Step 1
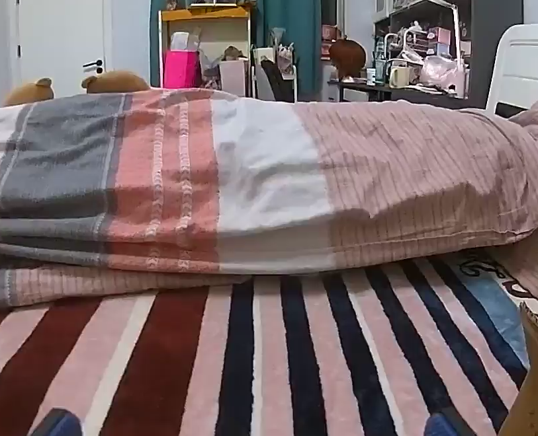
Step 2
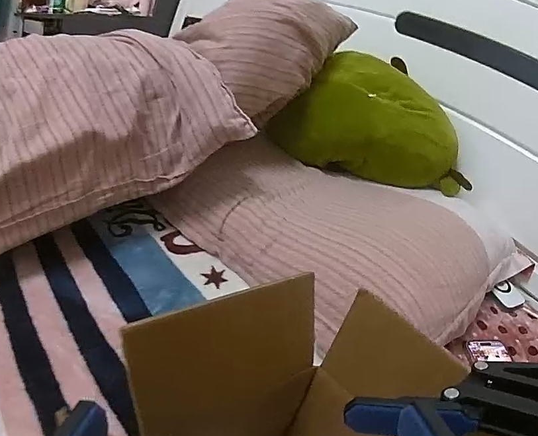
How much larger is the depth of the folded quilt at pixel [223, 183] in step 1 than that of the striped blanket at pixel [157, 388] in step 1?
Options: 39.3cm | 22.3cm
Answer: 22.3cm
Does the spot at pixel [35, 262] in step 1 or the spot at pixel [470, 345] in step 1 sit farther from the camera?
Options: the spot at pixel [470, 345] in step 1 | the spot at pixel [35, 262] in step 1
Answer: the spot at pixel [35, 262] in step 1
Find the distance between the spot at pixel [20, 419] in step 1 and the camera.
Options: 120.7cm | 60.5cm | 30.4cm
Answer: 30.4cm
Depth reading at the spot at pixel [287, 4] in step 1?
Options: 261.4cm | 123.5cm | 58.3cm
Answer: 261.4cm
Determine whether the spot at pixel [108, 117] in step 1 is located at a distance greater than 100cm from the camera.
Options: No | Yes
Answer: No
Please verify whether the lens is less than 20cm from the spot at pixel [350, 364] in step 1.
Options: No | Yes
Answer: No
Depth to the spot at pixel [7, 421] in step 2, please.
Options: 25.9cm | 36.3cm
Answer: 25.9cm
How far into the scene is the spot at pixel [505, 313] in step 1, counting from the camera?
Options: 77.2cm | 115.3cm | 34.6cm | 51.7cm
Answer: 51.7cm
